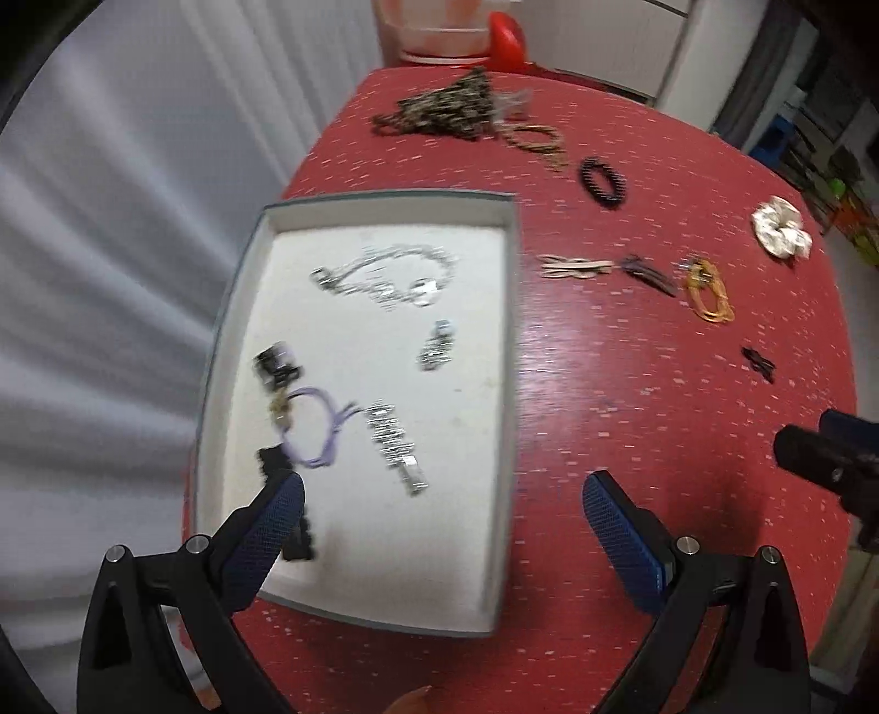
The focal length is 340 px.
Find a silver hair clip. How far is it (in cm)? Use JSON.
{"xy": [396, 445], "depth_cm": 21.0}
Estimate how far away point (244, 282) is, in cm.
23.0
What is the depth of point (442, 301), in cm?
23.2
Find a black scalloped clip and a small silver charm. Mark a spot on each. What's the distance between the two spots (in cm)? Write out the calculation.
Black scalloped clip: pixel (272, 459), depth ≈ 20.6 cm
Small silver charm: pixel (437, 346), depth ≈ 22.4 cm
Offset in the image plane ≈ 13.5 cm
Depth offset = 22.4 - 20.6 = 1.8 cm
Straight-line distance = sqrt(offset in the image plane^2 + depth offset^2) = sqrt(13.5^2 + 1.8^2) = 13.6 cm
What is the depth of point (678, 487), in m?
0.19
